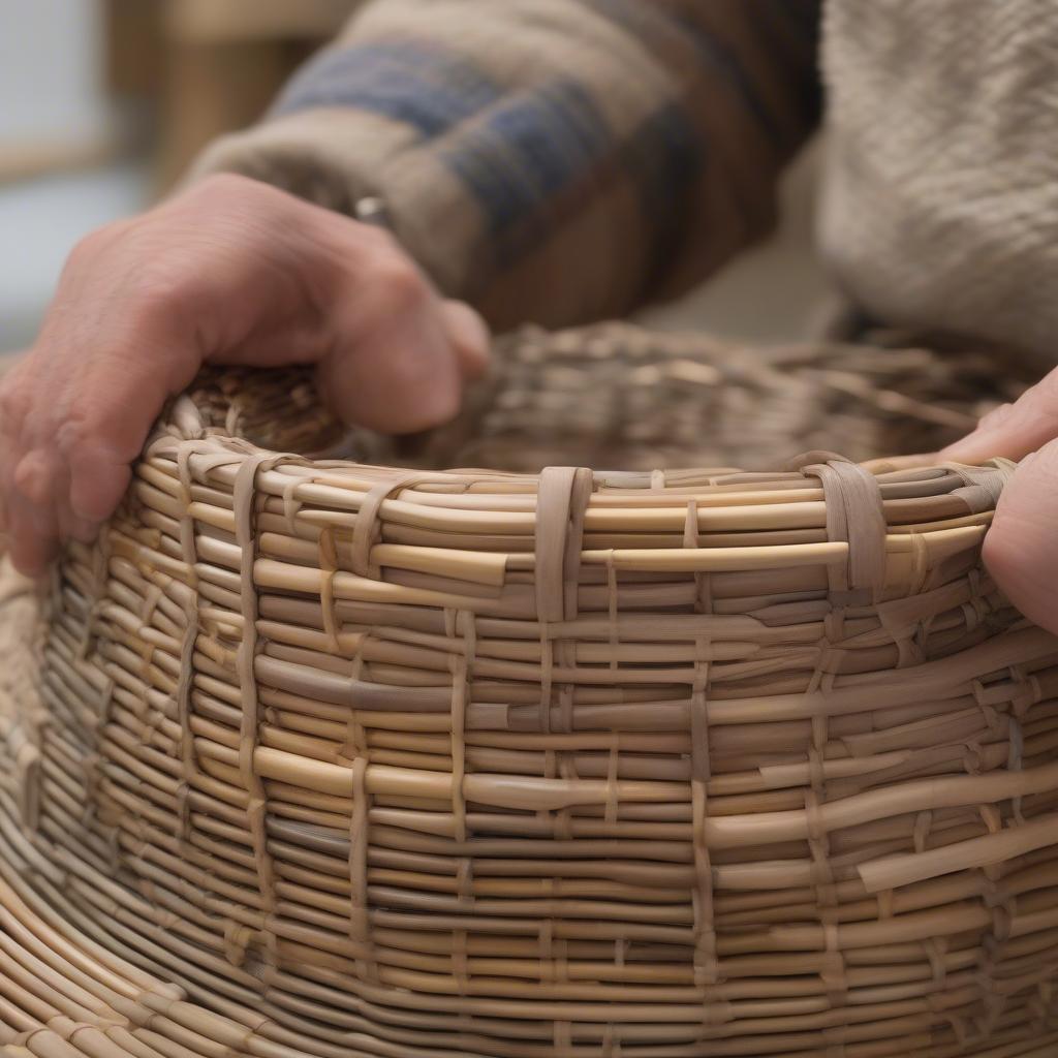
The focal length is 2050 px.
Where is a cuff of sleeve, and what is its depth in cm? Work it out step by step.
Pixel: (355, 176)
Edges: (226, 135), (478, 235)
Size in pixels = √((478 − 226)² + (235 − 135)²) = 271 px
Real size ≈ 8.3 cm
Depth = focal length × real size ÷ size in pixels = 2050 × 8.3 ÷ 271 = 62.8 cm
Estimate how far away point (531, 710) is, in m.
0.437
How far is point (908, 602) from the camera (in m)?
0.436
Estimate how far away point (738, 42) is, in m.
0.743
